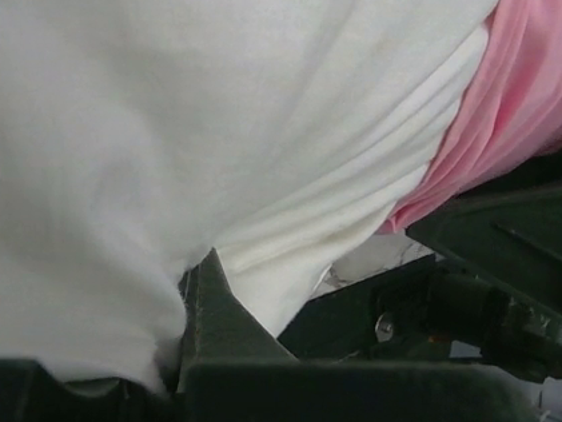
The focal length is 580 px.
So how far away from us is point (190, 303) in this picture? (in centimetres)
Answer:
Looks like 10.2 cm.
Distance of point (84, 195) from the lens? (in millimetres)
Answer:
That's 88 mm.
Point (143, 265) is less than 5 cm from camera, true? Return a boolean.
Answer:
False
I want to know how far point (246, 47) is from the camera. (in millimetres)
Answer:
Roughly 106 mm.
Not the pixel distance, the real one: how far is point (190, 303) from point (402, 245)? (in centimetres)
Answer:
approx 47.4 cm
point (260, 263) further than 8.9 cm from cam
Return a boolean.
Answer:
True
